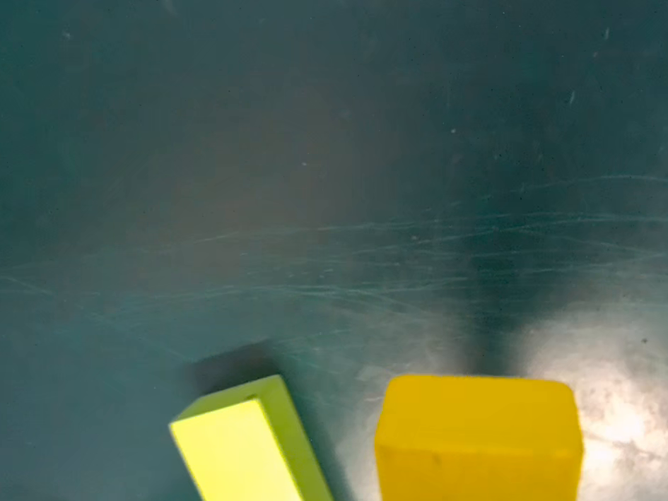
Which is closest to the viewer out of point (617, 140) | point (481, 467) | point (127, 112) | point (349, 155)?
point (481, 467)

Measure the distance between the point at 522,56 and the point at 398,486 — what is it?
95mm

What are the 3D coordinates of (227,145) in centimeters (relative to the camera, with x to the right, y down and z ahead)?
(-2.6, -2.6, 14.4)

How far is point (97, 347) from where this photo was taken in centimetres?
17.2

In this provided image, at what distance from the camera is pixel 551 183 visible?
0.114m

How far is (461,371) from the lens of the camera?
131mm

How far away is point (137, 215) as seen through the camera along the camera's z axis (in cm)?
15.7

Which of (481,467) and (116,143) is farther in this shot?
(116,143)

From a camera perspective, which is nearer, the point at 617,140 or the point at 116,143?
the point at 617,140

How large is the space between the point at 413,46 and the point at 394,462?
93 mm

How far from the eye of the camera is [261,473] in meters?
0.140

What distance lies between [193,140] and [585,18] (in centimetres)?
10.6

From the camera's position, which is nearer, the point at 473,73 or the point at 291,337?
the point at 473,73

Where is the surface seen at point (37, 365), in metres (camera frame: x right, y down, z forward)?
(-0.090, 0.036, 0.181)

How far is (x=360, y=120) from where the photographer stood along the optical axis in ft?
0.423

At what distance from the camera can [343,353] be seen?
143 millimetres

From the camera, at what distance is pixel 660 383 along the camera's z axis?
0.364ft

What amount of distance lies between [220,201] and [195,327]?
3.7cm

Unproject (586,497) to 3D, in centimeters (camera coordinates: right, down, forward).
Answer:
(7.4, 6.9, 12.4)

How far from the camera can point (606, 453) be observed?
119 millimetres

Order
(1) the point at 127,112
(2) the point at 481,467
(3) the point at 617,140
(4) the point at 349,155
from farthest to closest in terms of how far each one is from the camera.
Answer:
(1) the point at 127,112 > (4) the point at 349,155 > (3) the point at 617,140 > (2) the point at 481,467

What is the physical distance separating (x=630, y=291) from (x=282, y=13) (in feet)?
0.367

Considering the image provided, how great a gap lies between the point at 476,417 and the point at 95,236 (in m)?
0.132
